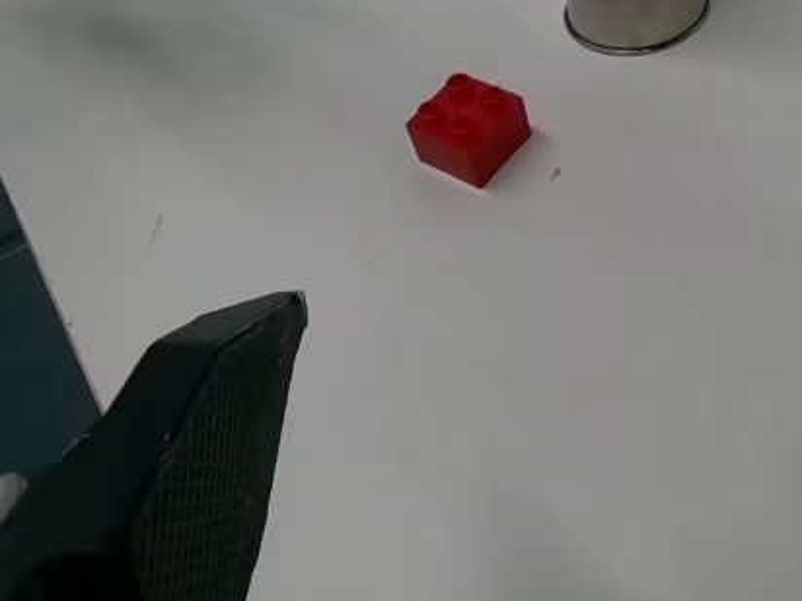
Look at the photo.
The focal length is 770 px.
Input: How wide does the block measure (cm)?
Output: My estimate is 3.5cm.
